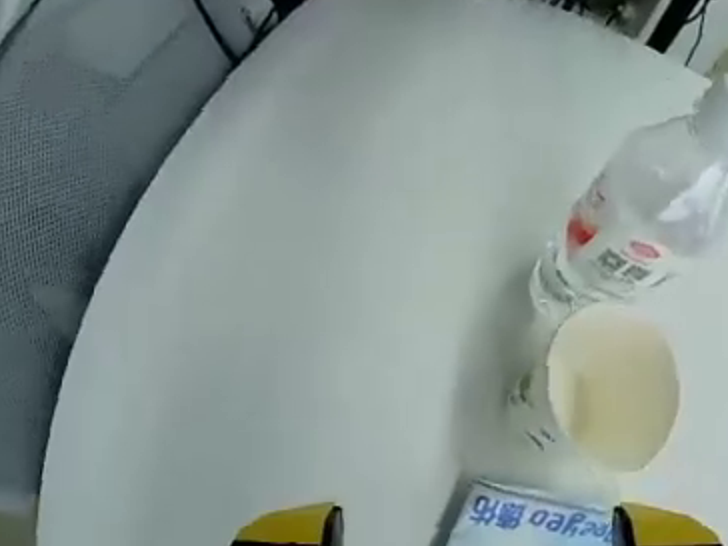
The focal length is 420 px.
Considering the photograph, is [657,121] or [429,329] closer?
[429,329]

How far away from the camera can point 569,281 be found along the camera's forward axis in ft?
0.64

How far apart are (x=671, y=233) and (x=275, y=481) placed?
0.22 meters

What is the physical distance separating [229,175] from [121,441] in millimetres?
189

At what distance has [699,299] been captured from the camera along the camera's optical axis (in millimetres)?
242

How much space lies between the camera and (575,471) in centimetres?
19.7

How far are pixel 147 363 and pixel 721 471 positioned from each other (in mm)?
383

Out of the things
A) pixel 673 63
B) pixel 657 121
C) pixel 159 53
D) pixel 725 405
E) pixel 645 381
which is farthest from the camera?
pixel 673 63

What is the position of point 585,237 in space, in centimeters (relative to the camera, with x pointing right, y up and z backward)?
(9.6, 1.8, -16.8)

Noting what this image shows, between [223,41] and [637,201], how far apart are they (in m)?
0.36

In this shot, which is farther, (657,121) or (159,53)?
(657,121)

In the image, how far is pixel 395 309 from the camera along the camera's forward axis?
243 millimetres

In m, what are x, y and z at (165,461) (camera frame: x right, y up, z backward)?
(-0.121, -0.100, -0.207)

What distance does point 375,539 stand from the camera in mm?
187

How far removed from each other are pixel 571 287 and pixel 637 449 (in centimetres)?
9.0

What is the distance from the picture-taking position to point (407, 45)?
0.36 m

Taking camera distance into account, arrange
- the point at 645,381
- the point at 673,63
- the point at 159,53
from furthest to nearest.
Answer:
the point at 673,63
the point at 159,53
the point at 645,381

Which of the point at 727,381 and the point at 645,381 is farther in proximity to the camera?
the point at 727,381

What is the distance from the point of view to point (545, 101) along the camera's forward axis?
0.33 metres

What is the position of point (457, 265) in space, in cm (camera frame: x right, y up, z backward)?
(5.7, 0.5, -25.5)

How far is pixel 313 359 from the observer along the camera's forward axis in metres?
0.23

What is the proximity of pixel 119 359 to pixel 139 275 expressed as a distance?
0.06 m

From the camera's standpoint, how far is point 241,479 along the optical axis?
0.666ft
